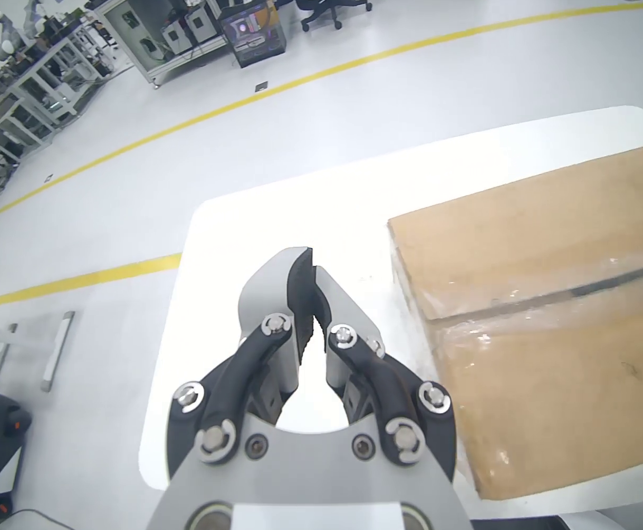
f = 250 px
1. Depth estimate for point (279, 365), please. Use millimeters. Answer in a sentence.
Its depth is about 87 millimeters.
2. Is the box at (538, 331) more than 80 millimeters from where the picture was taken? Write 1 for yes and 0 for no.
1
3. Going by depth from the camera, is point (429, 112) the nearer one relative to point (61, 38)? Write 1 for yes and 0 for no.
1
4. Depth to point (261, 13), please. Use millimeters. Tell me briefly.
About 2082 millimeters from the camera.
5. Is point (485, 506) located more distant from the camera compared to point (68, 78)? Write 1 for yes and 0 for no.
0
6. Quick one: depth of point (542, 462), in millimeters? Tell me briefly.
155 millimeters.
